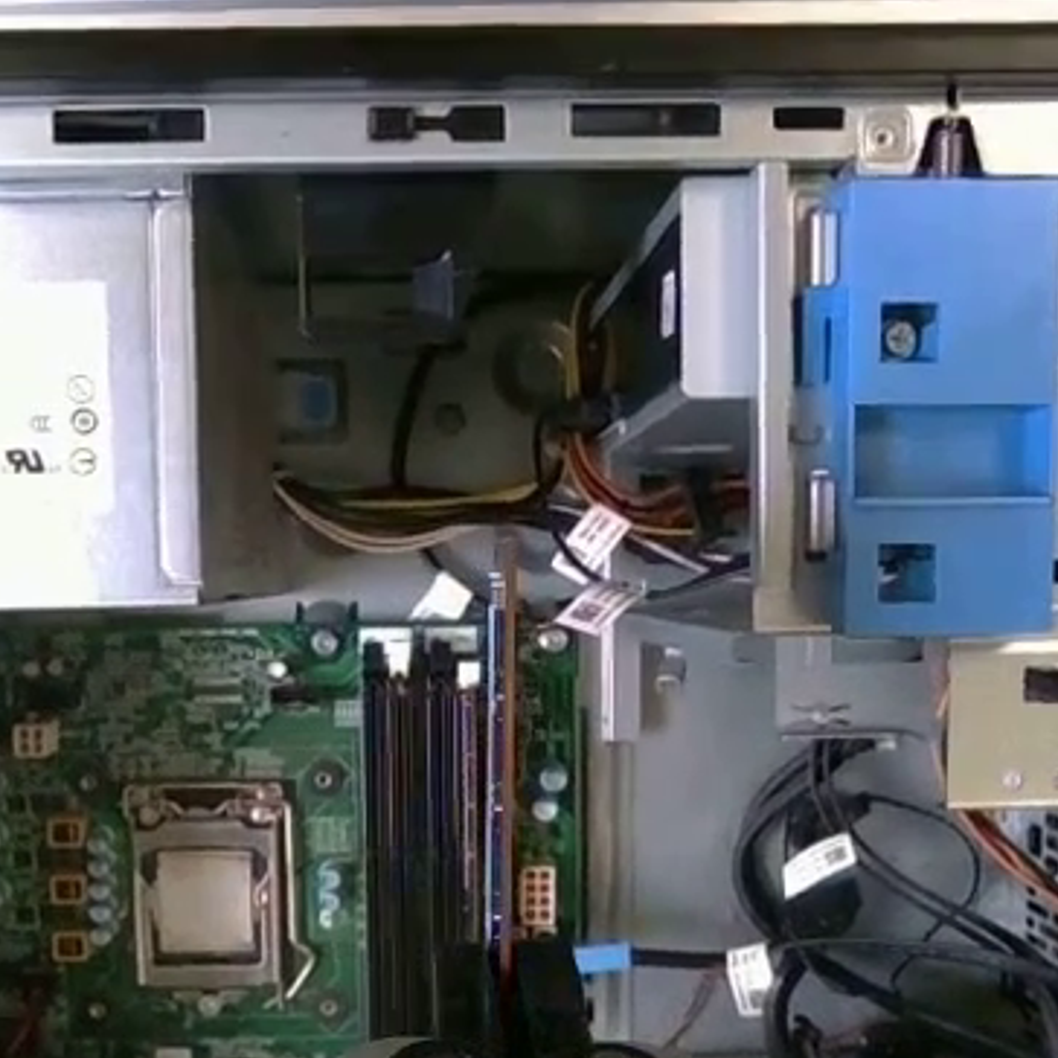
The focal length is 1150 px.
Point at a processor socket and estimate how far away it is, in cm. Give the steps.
Location: (216, 847)
Endpoints: (206, 782), (224, 985)
Apparent span = √((224 - 206)² + (985 - 782)²) = 204 px
Real span ≈ 6.5 cm
Depth = focal length · real span / apparent span = 1150 · 6.5 / 204 = 36.6 cm
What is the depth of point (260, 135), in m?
0.20
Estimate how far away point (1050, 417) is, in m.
0.21
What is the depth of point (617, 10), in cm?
19.5
